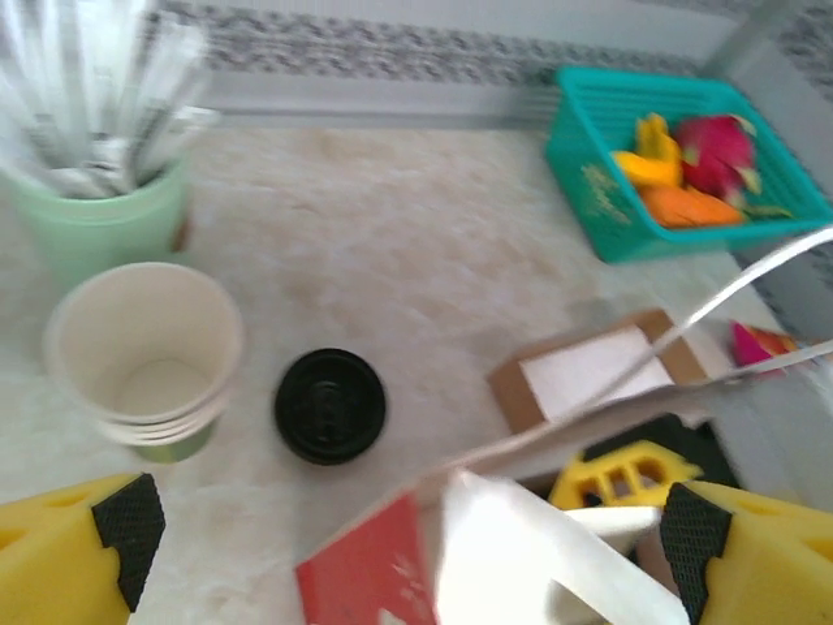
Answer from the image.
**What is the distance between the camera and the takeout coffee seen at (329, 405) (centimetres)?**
Its depth is about 41.3 centimetres.

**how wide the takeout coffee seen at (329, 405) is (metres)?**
Somewhere near 0.092 metres.

